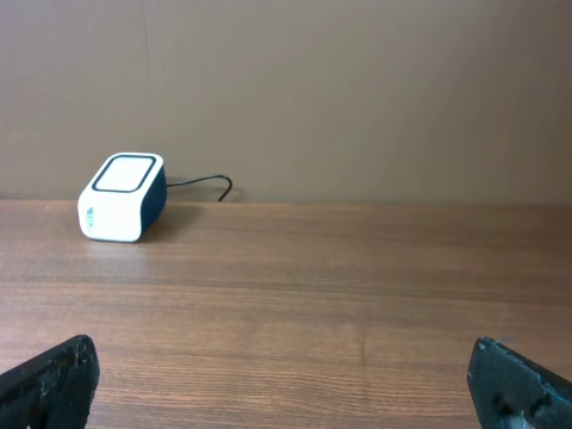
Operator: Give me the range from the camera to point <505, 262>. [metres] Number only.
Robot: 0.475
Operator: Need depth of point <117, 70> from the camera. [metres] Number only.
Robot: 0.569
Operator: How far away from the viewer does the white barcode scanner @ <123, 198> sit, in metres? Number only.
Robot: 0.500
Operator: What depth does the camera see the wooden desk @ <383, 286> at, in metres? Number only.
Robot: 0.429
